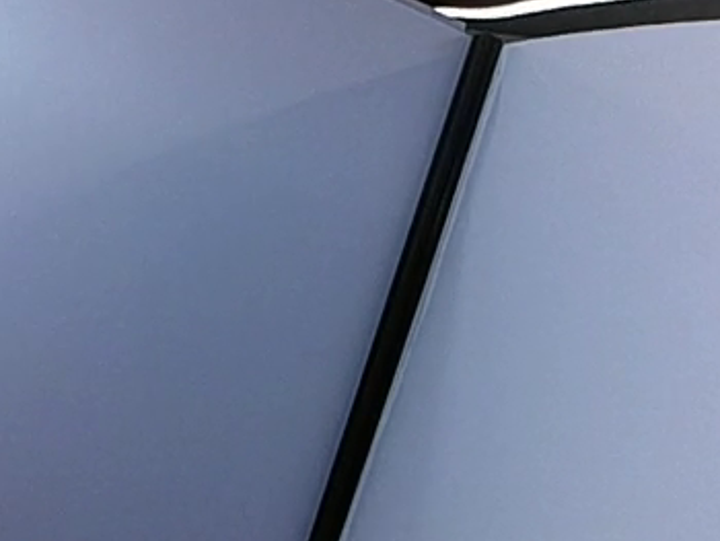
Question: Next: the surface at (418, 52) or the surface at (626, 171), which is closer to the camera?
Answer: The surface at (626, 171).

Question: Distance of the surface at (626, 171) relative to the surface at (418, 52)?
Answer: 13.4 inches.

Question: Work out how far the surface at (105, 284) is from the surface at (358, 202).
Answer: 12.2 inches.

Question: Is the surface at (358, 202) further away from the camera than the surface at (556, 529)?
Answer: Yes.

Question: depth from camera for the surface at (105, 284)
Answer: 29.2 inches.

